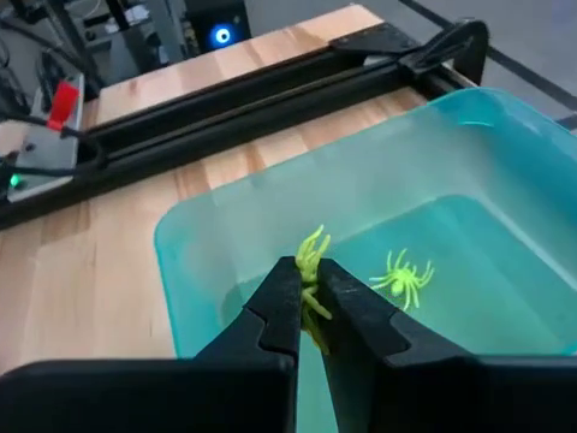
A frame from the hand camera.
Find the distance between the small yellow-green spiky plastic spider near column 311, row 271 and the camera. Reply in plain English.
10.0 cm or so.
Report the depth value at the spot at column 527, row 43. Reply in plain English.
Its depth is about 178.1 cm.
I'm checking: the translucent green rectangular plastic bin near column 523, row 181 further than 43 cm from the camera?
No.
